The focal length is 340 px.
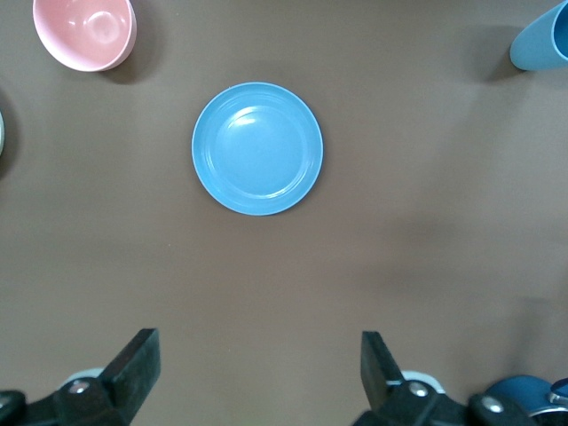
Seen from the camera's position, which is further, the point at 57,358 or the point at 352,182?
the point at 57,358

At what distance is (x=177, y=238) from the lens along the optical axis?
57.3 centimetres

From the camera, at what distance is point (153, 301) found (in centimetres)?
59.8

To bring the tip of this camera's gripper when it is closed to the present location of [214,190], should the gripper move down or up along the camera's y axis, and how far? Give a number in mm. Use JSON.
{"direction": "up", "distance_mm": 97}

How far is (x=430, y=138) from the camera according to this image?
52.6 centimetres

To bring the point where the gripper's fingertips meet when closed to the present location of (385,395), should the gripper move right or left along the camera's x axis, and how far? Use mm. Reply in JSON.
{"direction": "right", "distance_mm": 44}

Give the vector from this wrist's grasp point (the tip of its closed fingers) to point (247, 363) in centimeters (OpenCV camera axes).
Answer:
(-5.9, 20.8, 45.2)

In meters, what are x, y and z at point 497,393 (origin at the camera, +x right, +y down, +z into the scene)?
(0.364, 0.309, 0.586)

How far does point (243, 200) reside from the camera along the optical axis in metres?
0.546

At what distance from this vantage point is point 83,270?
59.1 centimetres

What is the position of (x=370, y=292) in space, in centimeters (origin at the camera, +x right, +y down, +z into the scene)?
(14.2, 13.2, 57.9)

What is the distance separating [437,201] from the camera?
54.4cm

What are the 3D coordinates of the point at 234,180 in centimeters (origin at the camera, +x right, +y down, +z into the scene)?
(-8.1, -5.3, 54.4)

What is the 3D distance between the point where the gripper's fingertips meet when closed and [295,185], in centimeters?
39.0

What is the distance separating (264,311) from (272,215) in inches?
6.69

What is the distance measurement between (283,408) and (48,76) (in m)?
0.688

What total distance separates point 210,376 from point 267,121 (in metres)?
0.463

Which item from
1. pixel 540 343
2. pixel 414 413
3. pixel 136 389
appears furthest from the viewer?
pixel 540 343

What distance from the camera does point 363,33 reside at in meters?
0.499

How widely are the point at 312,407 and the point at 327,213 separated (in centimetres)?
36.6

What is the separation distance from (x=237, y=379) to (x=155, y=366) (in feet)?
1.741

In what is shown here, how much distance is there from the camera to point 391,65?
0.506m

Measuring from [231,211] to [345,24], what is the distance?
1.086ft

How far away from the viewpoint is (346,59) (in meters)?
0.507

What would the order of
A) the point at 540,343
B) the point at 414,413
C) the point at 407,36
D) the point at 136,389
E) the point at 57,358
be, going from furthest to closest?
the point at 57,358
the point at 540,343
the point at 407,36
the point at 136,389
the point at 414,413

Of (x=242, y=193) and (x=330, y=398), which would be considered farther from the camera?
(x=330, y=398)

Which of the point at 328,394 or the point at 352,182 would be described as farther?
the point at 328,394
